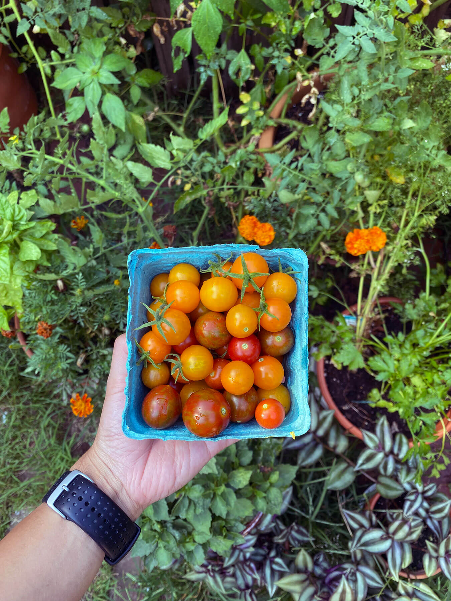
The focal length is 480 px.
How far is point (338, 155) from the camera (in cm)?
36.8
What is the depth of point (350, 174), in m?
0.37
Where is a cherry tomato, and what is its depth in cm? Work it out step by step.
Location: (206, 413)
Edge pixels: (199, 435), (213, 389)
Span in the image = sqrt((213 - 199)**2 + (435 - 389)**2) = 48 px
True span ~ 2.6 cm
Distance from the camera = focal length * true span / span in the image = 480 * 2.6 / 48 = 26.0 cm
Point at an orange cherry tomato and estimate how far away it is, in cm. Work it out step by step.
Location: (219, 294)
Edge pixels: (200, 292), (237, 295)
Span in the image = sqrt((237 - 200)**2 + (295 - 292)**2) = 37 px
True span ~ 2.1 cm
Distance from the camera = focal length * true span / span in the image = 480 * 2.1 / 37 = 27.2 cm
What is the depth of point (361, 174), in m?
0.36
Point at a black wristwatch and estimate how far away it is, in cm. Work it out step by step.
Location: (94, 514)
Edge pixels: (56, 480), (130, 549)
Span in the image = sqrt((130 - 56)**2 + (549 - 480)**2) = 101 px
True span ~ 6.6 cm
Distance from the camera = focal length * true span / span in the image = 480 * 6.6 / 101 = 31.4 cm
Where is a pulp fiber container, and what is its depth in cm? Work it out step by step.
Location: (138, 316)
Edge pixels: (127, 265), (309, 419)
Span in the image = sqrt((309 - 127)**2 + (419 - 265)**2) = 238 px
True span ~ 14.5 cm
Distance from the camera = focal length * true span / span in the image = 480 * 14.5 / 238 = 29.2 cm
